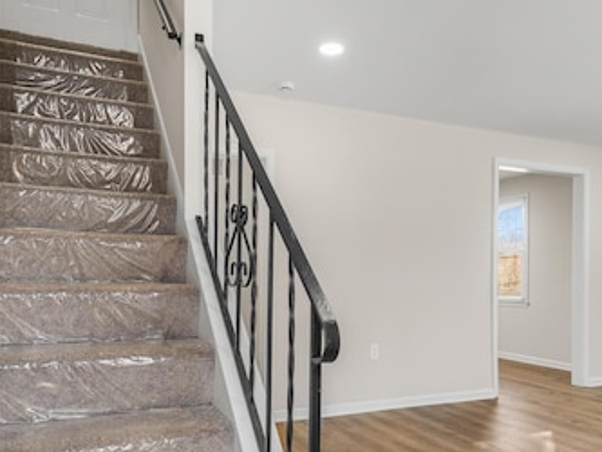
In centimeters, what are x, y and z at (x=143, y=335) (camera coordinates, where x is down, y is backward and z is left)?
(41, -189, 58)

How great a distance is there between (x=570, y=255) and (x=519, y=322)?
1.06 m

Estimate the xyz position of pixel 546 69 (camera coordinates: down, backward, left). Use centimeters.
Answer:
(-96, -338, -153)

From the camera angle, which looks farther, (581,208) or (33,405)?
(581,208)

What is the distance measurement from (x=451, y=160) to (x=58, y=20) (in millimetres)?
3231

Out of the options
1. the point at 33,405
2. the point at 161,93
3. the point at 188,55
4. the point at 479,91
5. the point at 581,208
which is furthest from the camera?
the point at 581,208

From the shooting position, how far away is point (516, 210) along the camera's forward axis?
21.7ft

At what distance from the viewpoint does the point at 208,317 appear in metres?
1.82

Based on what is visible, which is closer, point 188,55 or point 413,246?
point 188,55

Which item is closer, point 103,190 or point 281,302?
point 103,190

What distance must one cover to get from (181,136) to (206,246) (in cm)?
58

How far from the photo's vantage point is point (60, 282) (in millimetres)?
1986

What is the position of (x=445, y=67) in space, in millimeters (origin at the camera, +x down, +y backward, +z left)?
(-973, -3375, -902)

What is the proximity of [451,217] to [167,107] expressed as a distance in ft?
8.69

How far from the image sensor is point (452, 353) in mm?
4336

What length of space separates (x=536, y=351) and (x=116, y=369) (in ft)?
18.7

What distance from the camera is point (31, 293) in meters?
1.76

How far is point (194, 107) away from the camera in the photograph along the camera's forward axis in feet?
7.59

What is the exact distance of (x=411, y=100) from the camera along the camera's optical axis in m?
3.98

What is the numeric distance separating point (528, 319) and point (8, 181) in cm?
577

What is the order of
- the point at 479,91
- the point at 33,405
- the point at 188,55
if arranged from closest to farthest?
the point at 33,405 < the point at 188,55 < the point at 479,91

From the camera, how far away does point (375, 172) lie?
166 inches

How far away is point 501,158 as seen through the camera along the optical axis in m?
4.76
